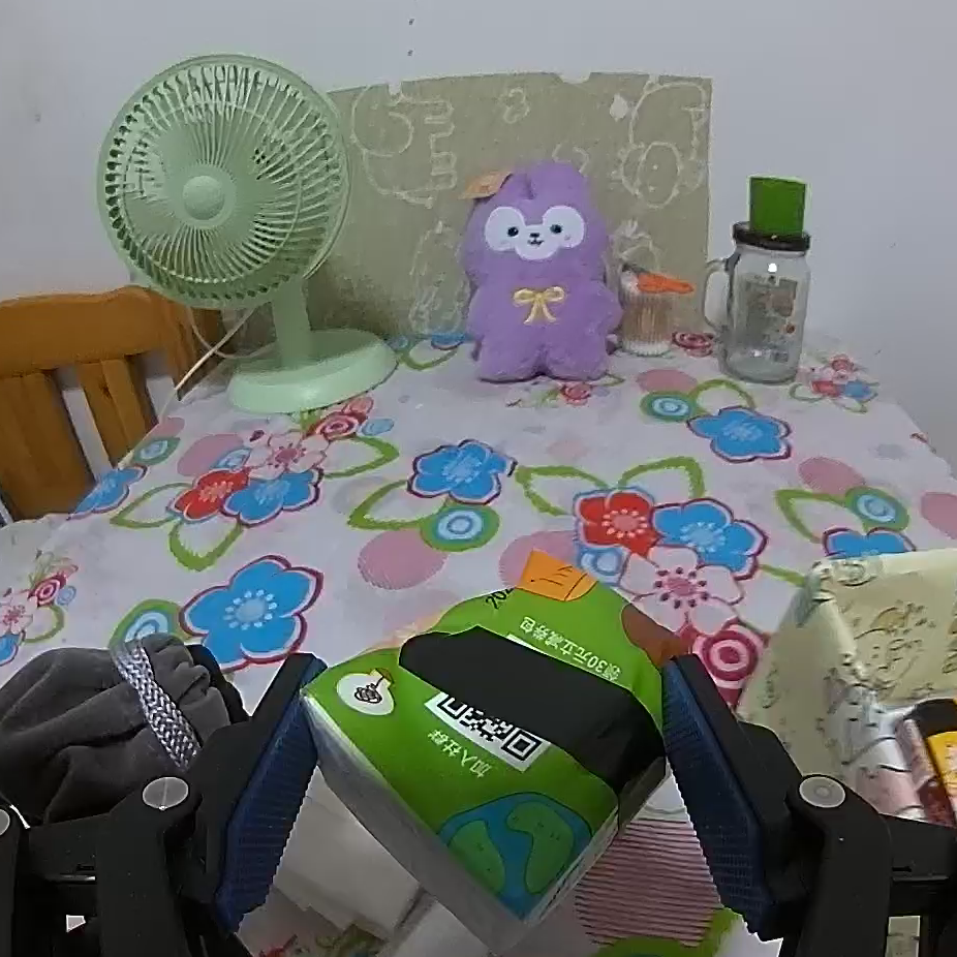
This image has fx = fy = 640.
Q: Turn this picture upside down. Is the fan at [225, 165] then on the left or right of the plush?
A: Right.
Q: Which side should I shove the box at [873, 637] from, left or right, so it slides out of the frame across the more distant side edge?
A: Right.
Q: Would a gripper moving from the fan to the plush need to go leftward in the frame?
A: No.
